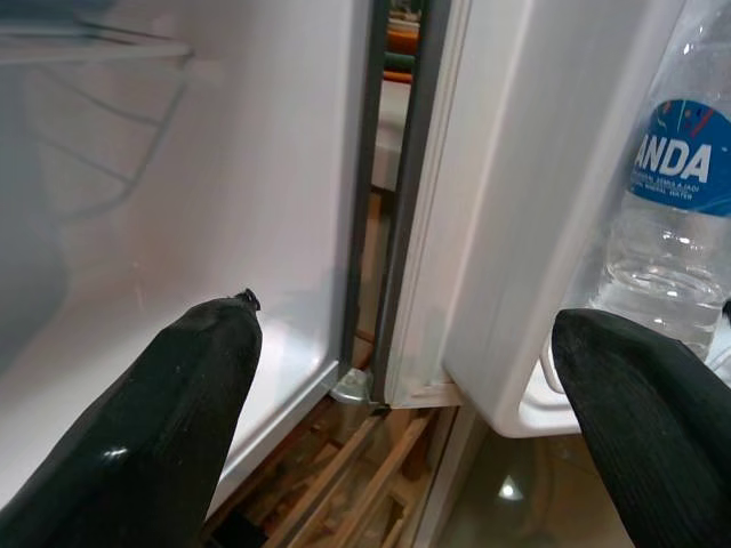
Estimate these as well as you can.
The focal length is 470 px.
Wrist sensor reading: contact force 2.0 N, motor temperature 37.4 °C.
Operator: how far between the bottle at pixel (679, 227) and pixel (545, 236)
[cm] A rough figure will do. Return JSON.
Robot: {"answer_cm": 7}
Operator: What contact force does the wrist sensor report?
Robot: 2.0 N
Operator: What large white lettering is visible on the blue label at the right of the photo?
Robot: The letters "ANDA"
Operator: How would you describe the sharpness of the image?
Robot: The image is somewhat soft and slightly blurred, with limited fine detail.
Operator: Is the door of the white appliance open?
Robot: Yes, it is open.
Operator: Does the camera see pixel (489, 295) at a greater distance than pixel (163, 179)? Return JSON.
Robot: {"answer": false}
